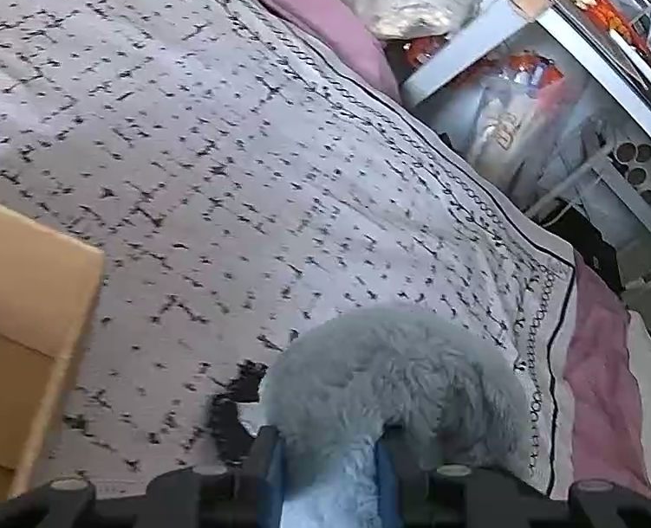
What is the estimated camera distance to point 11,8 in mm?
467

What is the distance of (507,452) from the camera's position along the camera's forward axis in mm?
148

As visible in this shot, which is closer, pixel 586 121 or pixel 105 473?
pixel 105 473

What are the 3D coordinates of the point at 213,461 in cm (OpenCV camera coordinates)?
(-6.1, 10.7, 33.6)

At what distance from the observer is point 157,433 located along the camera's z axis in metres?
0.327

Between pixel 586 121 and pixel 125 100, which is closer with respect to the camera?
pixel 125 100

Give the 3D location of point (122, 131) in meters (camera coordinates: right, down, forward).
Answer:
(-0.152, -0.101, 0.463)

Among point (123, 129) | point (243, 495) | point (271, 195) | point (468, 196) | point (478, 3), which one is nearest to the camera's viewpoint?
point (243, 495)

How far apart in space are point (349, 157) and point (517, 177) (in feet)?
1.889

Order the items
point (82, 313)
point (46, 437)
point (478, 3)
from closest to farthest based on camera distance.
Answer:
point (46, 437) → point (82, 313) → point (478, 3)

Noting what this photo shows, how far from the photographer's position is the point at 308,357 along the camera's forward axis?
15.3 cm

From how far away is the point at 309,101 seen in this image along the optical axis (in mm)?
643

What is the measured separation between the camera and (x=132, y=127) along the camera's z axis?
18.55 inches

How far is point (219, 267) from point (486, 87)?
0.787 metres

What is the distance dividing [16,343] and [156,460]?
95 mm

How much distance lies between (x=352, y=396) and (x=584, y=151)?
109.5cm

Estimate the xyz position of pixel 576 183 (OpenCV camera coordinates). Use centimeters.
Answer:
(51.5, -16.8, 125.2)

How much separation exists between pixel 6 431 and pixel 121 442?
0.062 m

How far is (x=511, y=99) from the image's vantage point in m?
1.035

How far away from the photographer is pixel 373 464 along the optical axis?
5.30 inches

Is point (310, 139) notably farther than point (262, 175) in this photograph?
Yes

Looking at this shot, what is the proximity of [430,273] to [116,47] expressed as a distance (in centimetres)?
33.7

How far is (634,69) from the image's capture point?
75.4 cm
